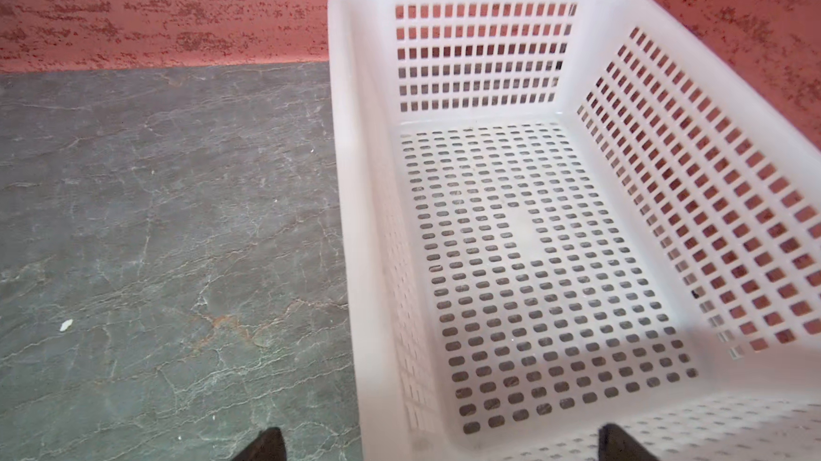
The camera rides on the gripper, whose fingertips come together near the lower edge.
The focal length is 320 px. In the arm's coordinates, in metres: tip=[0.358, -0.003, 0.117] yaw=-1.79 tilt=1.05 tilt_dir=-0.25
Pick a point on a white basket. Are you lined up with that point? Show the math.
White basket: pixel (614, 253)
Spot straight below the gripper: (431, 452)
Gap right in the picture ~ 0.154 m
Gap up in the picture ~ 0.141 m
Picture right, in the arm's axes = (cos(yaw), sin(yaw)) = (cos(-1.79), sin(-1.79)) = (-0.217, -0.976)
Picture up, in the arm's axes = (-sin(yaw), cos(yaw)) = (0.976, -0.217)
Move = gap right * picture right + gap up * picture up = 0.154 * (-0.217, -0.976) + 0.141 * (0.976, -0.217) = (0.104, -0.181) m
New position = tip + move = (0.358, -0.003) + (0.104, -0.181) = (0.462, -0.184) m
Distance to move = sqrt(0.104**2 + (-0.181)**2) = 0.209 m
Lined up (within 0.02 m)? 0.209 >= 0.02, so no
